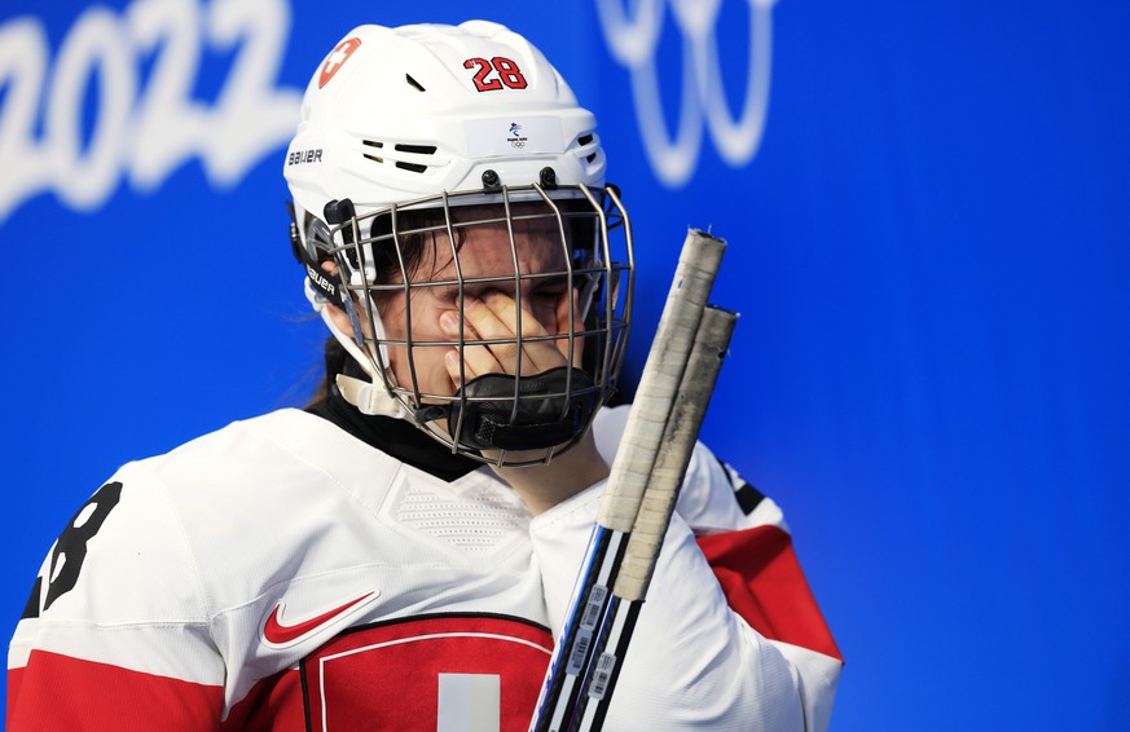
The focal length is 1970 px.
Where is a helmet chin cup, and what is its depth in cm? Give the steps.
Position in the image: (523, 410)
Opposite edges: (448, 422), (598, 400)
Apparent size = √((598 - 448)² + (422 - 400)²) = 152 px
Physical size ≈ 10.5 cm
Depth = focal length · physical size / apparent size = 1970 · 10.5 / 152 = 136.1 cm
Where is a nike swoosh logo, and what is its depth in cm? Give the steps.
Position in the image: (307, 625)
Opposite edges: (263, 635), (376, 596)
Apparent size = √((376 - 263)² + (635 - 596)²) = 120 px
Physical size ≈ 8.3 cm
Depth = focal length · physical size / apparent size = 1970 · 8.3 / 120 = 136.3 cm
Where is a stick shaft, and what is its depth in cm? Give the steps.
Position in the image: (662, 380)
Opposite edges: (612, 528), (708, 236)
Apparent size = √((708 - 612)² + (528 - 236)²) = 307 px
Physical size ≈ 17.9 cm
Depth = focal length · physical size / apparent size = 1970 · 17.9 / 307 = 114.9 cm
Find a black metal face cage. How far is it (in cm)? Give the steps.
Position in the image: (519, 393)
Opposite edges: (312, 223), (618, 373)
Apparent size = √((618 - 312)² + (373 - 223)²) = 341 px
Physical size ≈ 24.2 cm
Depth = focal length · physical size / apparent size = 1970 · 24.2 / 341 = 139.8 cm
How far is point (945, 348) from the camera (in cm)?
166.8
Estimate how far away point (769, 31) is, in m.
1.74
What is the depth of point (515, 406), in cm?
134.9
